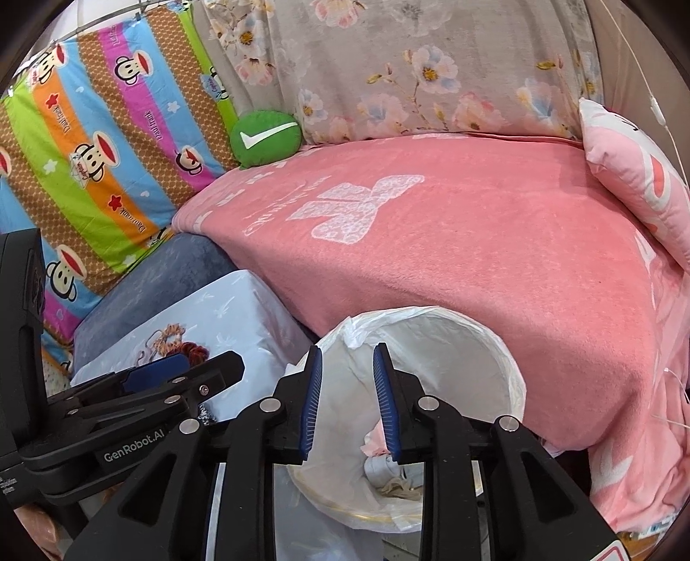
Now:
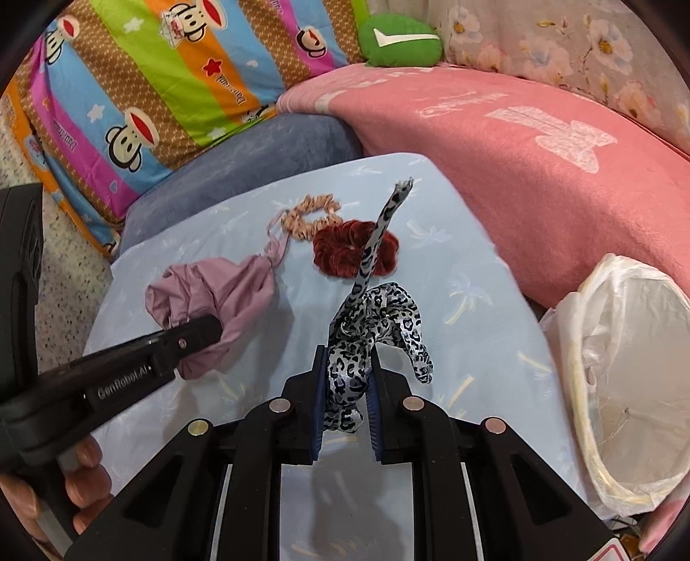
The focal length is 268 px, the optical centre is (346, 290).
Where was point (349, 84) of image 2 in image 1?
[218, 200]
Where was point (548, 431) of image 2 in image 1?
hidden
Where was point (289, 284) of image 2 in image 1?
hidden
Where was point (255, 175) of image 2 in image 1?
[156, 301]
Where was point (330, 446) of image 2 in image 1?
hidden
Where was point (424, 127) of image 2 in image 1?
[247, 245]
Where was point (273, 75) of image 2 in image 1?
[163, 200]
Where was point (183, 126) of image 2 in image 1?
[102, 258]
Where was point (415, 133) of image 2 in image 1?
[245, 249]
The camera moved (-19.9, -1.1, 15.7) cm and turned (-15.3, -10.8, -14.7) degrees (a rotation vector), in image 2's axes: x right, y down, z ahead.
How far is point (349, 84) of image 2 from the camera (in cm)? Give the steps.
Same point in image 1: (218, 200)
Lens distortion: too large to triangulate
Estimated depth ~ 64.9 cm
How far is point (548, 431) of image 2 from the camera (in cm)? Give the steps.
Same point in image 1: hidden, so can't triangulate
Estimated depth ~ 12.4 cm
